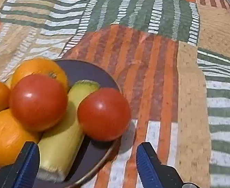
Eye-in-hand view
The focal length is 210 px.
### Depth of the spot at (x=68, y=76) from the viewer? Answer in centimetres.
It's 26.7 cm away.

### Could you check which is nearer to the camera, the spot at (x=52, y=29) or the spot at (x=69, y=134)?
Should be the spot at (x=69, y=134).

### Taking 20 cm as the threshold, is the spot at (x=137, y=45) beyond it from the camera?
yes

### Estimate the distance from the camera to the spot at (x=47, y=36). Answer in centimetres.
Roughly 38.2 cm from the viewpoint.

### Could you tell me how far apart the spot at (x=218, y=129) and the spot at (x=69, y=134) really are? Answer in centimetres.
Just about 14.7 cm.

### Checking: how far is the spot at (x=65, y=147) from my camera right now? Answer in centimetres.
Depth: 17.5 cm.

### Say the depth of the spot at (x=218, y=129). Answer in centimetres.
Looks like 19.8 cm.

